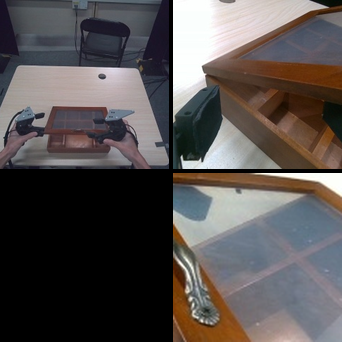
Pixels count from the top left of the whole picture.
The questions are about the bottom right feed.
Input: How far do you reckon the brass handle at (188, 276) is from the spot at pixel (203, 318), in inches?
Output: 1.1 in
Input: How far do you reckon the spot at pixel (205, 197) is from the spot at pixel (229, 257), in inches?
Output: 2.6 in
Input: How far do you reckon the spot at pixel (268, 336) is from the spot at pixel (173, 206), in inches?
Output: 4.6 in
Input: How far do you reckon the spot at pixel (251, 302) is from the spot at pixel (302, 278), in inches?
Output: 1.7 in
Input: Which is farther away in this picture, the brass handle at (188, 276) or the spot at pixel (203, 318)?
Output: the brass handle at (188, 276)
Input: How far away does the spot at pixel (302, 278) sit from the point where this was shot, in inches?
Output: 7.6 in
